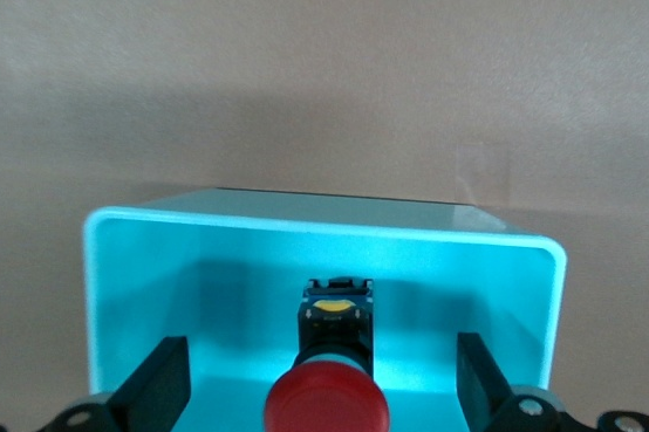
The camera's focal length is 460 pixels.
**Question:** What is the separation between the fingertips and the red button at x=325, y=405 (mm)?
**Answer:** That's about 30 millimeters.

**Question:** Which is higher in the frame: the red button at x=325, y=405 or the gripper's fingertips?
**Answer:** The gripper's fingertips are higher in the frame.

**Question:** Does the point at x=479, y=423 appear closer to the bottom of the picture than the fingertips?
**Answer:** Yes.

